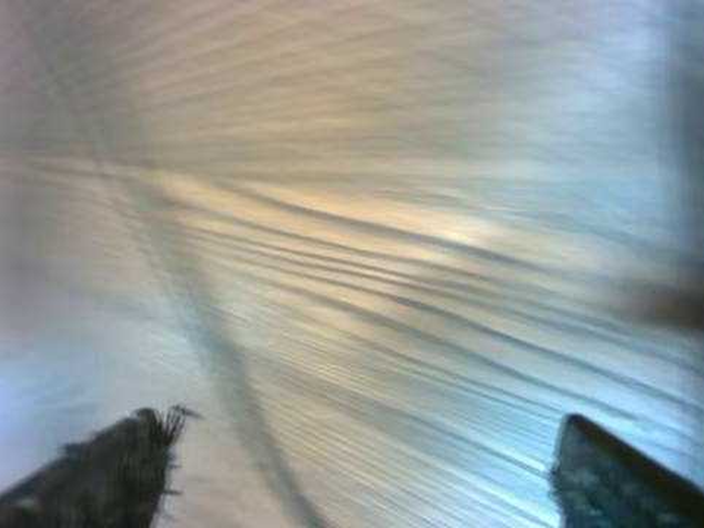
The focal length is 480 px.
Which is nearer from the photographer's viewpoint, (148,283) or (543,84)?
(543,84)

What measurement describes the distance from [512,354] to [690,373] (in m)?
0.043

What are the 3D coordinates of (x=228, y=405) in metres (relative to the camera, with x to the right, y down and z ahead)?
(-0.060, 0.069, 0.234)

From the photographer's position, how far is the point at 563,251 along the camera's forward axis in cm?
12.1

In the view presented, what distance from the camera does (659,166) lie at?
104 mm

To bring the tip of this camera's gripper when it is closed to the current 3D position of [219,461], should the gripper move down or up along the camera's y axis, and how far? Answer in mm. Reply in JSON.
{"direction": "down", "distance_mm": 68}

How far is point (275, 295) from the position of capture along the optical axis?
0.640 feet

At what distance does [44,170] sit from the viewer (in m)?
0.307

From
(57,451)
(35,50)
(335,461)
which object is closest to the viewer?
(335,461)

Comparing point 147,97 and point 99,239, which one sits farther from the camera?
point 99,239

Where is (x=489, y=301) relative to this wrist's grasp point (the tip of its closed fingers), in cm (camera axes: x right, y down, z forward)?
(3.7, -2.3, 4.3)

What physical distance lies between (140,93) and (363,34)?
129 mm

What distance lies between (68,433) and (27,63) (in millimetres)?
273

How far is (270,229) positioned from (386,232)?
2.17 inches

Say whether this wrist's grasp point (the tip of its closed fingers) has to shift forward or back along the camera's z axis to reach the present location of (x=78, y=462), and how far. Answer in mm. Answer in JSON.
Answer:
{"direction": "back", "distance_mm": 25}

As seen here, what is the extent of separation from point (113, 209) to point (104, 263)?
1.51 inches

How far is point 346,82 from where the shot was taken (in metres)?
0.152

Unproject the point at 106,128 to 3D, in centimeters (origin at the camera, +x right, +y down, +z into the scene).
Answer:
(-12.7, -7.0, 24.9)

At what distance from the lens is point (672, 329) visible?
0.109 metres

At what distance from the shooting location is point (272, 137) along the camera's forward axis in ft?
0.583

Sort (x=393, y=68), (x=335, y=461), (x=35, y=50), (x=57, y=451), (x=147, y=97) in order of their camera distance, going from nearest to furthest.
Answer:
(x=393, y=68) → (x=335, y=461) → (x=147, y=97) → (x=35, y=50) → (x=57, y=451)

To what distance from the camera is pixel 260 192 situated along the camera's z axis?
18.8 centimetres

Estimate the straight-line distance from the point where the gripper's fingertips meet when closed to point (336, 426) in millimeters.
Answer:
99

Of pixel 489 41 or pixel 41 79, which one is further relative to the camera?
pixel 41 79

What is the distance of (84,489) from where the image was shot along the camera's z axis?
0.067 metres

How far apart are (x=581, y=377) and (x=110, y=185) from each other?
245mm

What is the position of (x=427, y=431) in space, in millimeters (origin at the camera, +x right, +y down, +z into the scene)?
(26, 57, 162)
